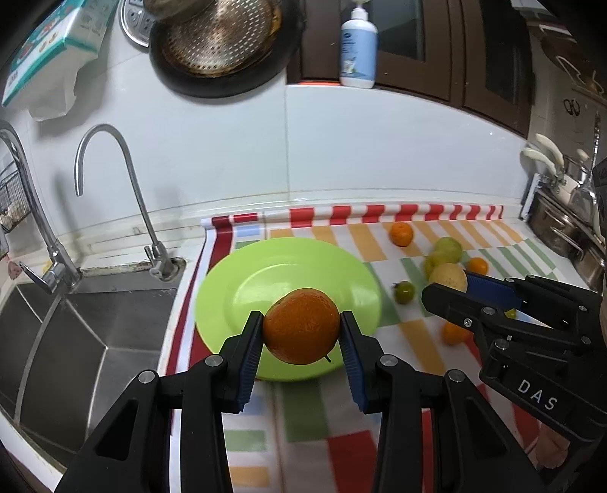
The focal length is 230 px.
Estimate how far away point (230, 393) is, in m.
0.07
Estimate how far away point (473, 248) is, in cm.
36.8
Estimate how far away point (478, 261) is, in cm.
29.7
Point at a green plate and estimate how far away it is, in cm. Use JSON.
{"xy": [264, 271], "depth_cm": 32.0}
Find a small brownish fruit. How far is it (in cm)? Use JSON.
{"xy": [300, 331], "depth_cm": 10.0}
